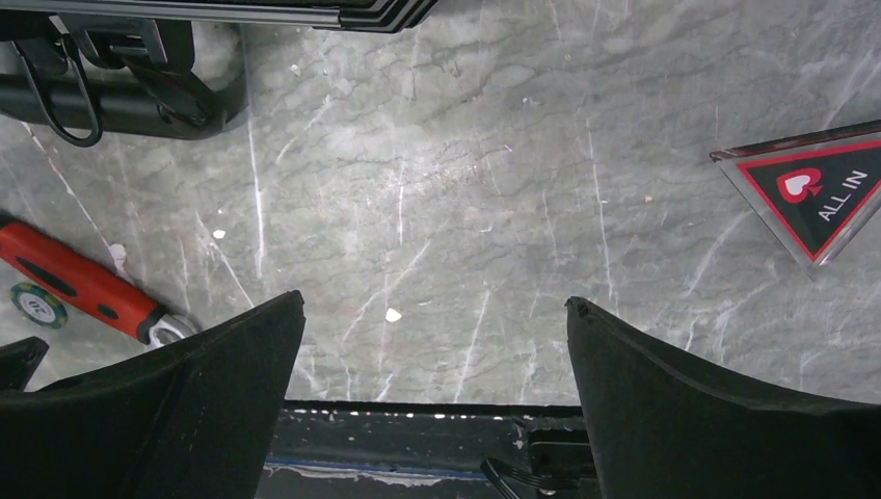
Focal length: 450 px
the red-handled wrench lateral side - left
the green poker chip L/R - left
